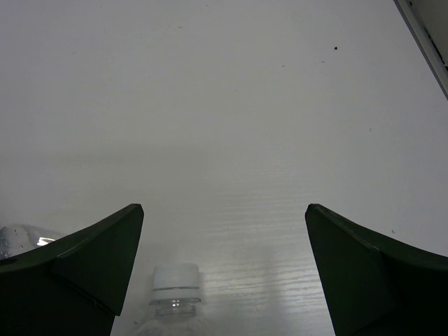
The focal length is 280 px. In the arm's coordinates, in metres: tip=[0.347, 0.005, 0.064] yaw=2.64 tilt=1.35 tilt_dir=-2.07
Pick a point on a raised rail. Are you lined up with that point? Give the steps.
Raised rail: at (423, 31)
Going straight down, the gripper lands at: (226, 245)
Gap right in the image: about 0.252 m
Gap up in the image: about 0.266 m
Image right, in the arm's axes = (cos(yaw), sin(yaw)) = (cos(2.64), sin(2.64)) = (-0.877, 0.481)
Image up, in the arm's axes = (-sin(yaw), cos(yaw)) = (-0.481, -0.877)
Move = gap right * image right + gap up * image up = 0.252 * (-0.877, 0.481) + 0.266 * (-0.481, -0.877) = (-0.349, -0.112) m
Goal = tip + move = (0.347, 0.005) + (-0.349, -0.112) = (-0.002, -0.107) m
Distance to move = sqrt((-0.349)^2 + (-0.112)^2) = 0.367 m
Lined up (within 0.02 m)? 0.367 >= 0.02, so no
